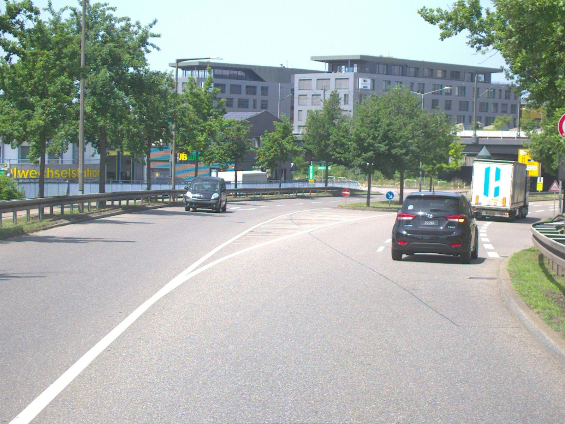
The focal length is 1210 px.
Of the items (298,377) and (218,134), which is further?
(218,134)

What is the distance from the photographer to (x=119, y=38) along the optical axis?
5313 cm

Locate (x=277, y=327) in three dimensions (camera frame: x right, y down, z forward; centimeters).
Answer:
(-6, 126, 1331)

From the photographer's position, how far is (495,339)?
1296 centimetres

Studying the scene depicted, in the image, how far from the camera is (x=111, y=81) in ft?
167

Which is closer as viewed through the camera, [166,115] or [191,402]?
[191,402]

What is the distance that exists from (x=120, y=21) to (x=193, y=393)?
153ft

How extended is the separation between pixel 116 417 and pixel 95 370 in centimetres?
202

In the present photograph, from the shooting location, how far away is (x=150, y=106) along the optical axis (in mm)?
54296

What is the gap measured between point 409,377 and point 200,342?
2.63 m

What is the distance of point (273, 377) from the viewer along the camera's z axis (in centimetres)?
985

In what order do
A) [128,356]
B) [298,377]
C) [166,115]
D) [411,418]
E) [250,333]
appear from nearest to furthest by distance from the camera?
1. [411,418]
2. [298,377]
3. [128,356]
4. [250,333]
5. [166,115]

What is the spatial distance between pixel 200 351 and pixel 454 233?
51.1 ft

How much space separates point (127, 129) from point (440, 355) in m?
44.0

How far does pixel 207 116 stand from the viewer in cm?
6542

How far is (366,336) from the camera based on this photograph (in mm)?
12756

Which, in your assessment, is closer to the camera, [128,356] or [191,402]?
[191,402]

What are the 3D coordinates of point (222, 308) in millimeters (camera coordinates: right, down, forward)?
(-743, 1194, 15043)

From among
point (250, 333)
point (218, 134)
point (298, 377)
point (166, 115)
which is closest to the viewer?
point (298, 377)

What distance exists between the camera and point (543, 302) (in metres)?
15.4

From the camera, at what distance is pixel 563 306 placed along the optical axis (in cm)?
1507

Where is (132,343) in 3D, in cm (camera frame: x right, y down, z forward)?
(-144, 125, 1159)

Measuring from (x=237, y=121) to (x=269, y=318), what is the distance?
210 feet
